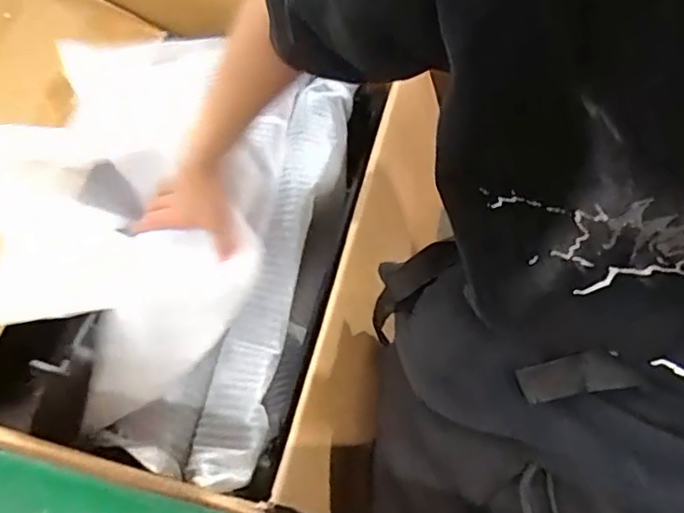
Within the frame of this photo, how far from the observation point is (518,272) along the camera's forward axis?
1.167 ft

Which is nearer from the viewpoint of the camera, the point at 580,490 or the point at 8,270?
the point at 580,490

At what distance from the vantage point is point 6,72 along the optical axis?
0.738 metres

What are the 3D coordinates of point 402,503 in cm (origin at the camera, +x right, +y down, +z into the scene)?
(4.8, 19.7, 49.3)

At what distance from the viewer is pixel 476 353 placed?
0.433 m

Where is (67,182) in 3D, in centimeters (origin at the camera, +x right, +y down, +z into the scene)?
(-27.9, -7.5, 63.0)

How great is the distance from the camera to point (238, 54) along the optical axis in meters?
0.453

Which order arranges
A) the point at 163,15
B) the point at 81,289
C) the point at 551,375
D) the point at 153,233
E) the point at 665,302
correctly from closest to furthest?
the point at 665,302 → the point at 551,375 → the point at 81,289 → the point at 153,233 → the point at 163,15

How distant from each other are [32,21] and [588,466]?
0.763 m

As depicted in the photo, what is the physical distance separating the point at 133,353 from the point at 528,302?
345mm

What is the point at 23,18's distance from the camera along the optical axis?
2.444 feet

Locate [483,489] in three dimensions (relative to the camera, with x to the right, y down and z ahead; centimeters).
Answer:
(9.8, 16.1, 42.9)

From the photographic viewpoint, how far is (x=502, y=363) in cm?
42.7

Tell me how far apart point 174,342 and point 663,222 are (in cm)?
41.4

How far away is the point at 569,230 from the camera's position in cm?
34.0

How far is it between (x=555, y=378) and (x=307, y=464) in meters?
0.227

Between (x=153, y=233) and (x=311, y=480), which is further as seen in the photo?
(x=153, y=233)

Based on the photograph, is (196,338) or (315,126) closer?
(196,338)

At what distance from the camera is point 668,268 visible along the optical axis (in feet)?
1.066

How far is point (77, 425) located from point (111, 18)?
1.650 ft

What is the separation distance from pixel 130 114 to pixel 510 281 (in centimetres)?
46.7

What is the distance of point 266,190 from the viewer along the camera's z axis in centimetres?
66.9

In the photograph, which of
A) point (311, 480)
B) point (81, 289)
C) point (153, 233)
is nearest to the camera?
point (311, 480)
